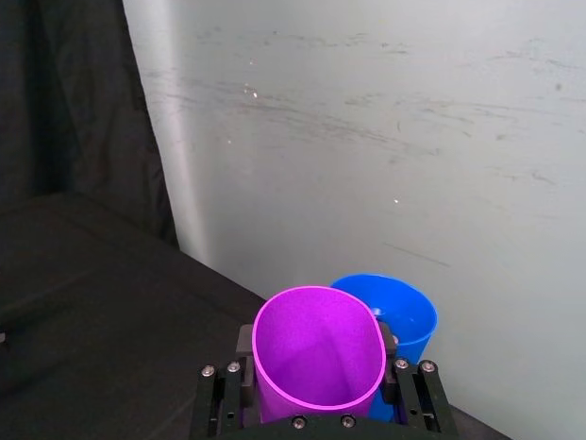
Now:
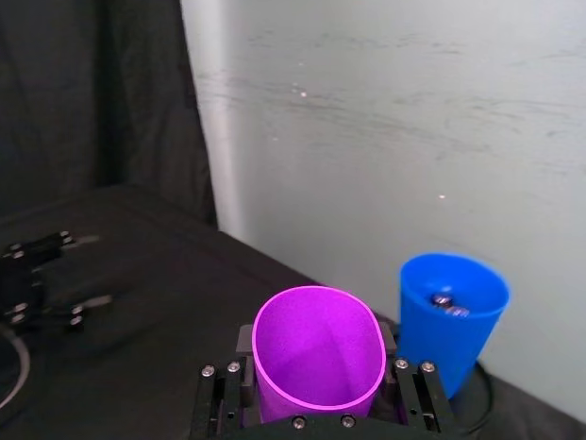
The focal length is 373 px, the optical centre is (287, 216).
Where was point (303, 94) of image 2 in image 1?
[255, 95]
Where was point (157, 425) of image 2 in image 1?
out of view
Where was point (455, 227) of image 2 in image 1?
[410, 232]
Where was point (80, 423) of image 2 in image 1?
out of view
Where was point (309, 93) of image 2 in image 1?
[261, 93]
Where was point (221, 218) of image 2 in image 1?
[179, 227]
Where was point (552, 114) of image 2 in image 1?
[500, 117]
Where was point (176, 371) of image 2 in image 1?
[95, 408]
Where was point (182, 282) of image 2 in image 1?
[115, 303]
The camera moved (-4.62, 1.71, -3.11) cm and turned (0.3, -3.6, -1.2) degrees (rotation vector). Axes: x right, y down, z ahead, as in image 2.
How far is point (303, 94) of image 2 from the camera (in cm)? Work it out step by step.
Match in image 1: (255, 95)
Lens distortion: small
Corrected for the turn = (255, 95) rotated by (-0.3, 3.6, 1.2) degrees = (281, 97)
Shift in x = 281 - 303 = -22 px
Pixels from centre = 281 - 287 = -6 px
Depth = (focal length · move right - pixels from centre · move ahead) / shift = (373 · (-4.62) - (-6) · (-3.11)) / (-22) = (-1723.26 - 18.66) / (-22) = -1741.92 / (-22) = 79.2 cm
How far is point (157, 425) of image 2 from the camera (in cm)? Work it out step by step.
Match in image 1: out of view, so can't triangulate
Depth by eye ≈ 33.2 cm
